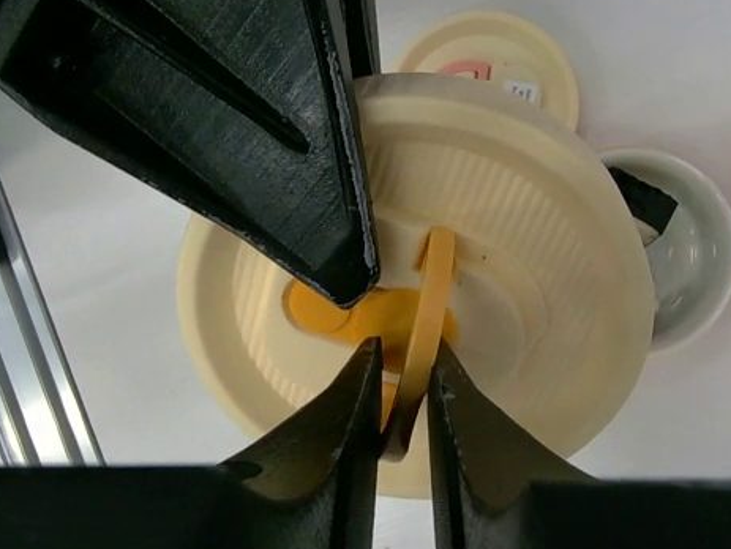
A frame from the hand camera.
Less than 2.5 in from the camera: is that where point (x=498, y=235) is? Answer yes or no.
No

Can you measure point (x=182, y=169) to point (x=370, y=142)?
~1.5 in

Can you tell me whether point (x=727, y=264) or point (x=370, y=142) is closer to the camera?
Point (x=370, y=142)

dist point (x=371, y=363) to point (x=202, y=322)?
~2.2 in

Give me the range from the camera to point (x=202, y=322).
~6.3 in

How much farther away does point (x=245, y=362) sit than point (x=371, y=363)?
~1.7 in

